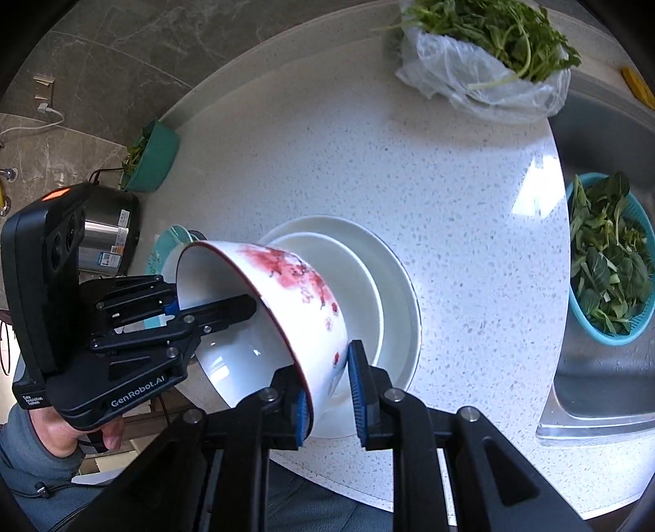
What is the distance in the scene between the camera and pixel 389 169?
205mm

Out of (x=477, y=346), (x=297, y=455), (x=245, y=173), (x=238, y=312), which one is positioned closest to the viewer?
(x=238, y=312)

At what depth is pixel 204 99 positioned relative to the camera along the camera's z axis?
0.386 meters

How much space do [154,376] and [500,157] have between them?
0.897 ft

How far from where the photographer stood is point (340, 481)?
0.636 ft

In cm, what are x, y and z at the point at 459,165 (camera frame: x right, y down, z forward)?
(11.1, -9.8, 17.5)

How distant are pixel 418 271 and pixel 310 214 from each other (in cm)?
12.0

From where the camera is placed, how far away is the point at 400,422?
0.064 m

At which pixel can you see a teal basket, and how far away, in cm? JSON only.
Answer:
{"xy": [156, 156], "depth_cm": 39.3}

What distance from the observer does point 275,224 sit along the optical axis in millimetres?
262

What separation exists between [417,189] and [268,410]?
7.64 inches

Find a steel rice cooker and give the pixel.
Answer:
(107, 242)

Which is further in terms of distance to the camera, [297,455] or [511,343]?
[297,455]

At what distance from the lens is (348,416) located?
0.583 ft

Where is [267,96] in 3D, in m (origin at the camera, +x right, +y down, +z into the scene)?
(-0.096, -0.290, 0.308)

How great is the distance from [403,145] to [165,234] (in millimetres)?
339

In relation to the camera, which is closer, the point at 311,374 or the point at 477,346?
the point at 311,374

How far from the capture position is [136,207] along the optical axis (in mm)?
495

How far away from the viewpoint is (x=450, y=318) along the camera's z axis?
17.1 cm
